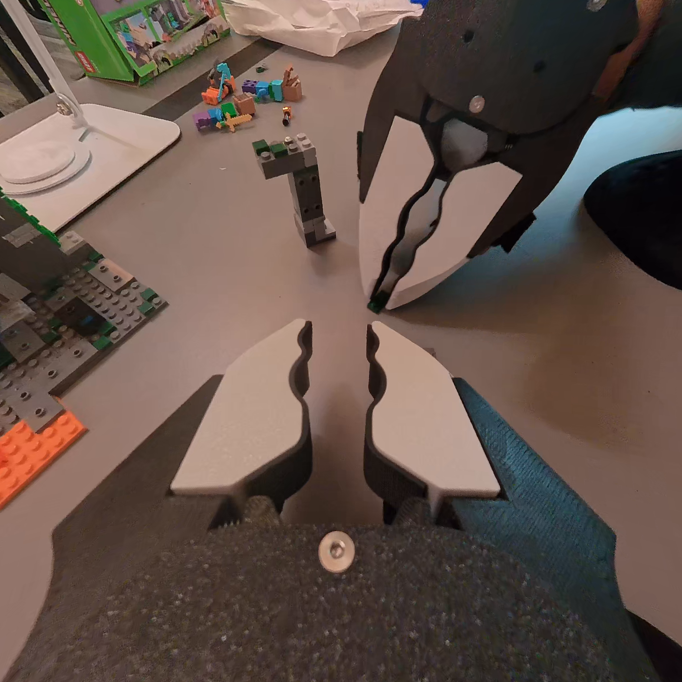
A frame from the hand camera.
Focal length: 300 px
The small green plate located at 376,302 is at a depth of 19.4 centimetres.
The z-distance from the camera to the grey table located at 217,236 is 23.6 centimetres.
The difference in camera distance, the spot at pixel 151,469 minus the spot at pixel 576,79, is -4.9 centimetres.
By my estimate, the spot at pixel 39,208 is 25.4 centimetres from the camera.
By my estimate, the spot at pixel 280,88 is 32.9 centimetres from the camera.
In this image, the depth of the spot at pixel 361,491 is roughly 14.2 centimetres.
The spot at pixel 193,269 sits 22.0 centimetres from the camera.
